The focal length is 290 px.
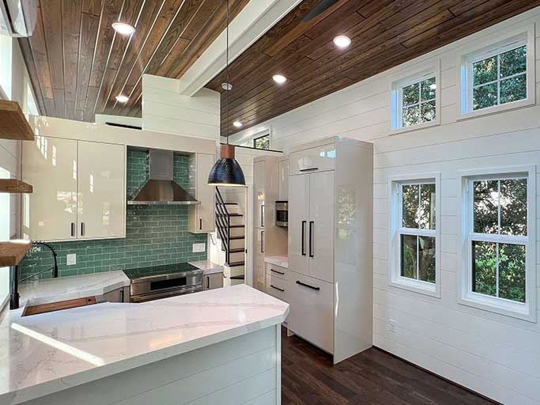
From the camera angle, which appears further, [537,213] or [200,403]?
[537,213]

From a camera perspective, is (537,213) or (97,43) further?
(97,43)

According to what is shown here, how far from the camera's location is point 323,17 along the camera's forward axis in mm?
2373

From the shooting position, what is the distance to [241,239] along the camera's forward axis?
5208mm

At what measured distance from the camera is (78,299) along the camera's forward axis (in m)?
2.63

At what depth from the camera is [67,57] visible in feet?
10.2

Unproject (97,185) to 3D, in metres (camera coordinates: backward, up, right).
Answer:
(-3.11, 0.18, -1.81)

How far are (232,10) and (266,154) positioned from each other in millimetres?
2563

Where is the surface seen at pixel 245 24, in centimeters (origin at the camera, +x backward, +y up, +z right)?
(-236, 144, -20)

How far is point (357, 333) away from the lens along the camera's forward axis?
3.37 metres

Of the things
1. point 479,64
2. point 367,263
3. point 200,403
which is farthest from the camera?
point 367,263

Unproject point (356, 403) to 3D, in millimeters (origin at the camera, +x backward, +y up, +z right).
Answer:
(-2533, -1772, 761)

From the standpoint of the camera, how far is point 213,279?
3.55 meters

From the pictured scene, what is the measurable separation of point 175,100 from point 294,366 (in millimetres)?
3502

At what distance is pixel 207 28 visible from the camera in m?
2.63

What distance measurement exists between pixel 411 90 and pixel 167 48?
2.69m

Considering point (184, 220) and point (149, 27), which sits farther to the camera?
point (184, 220)

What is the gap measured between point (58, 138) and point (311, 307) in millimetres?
3242

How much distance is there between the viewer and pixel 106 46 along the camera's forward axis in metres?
2.89

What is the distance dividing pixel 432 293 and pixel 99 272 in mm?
3642

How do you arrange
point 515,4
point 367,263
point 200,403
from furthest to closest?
1. point 367,263
2. point 515,4
3. point 200,403

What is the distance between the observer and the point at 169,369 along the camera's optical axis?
152cm

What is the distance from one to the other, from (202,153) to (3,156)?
1.92m
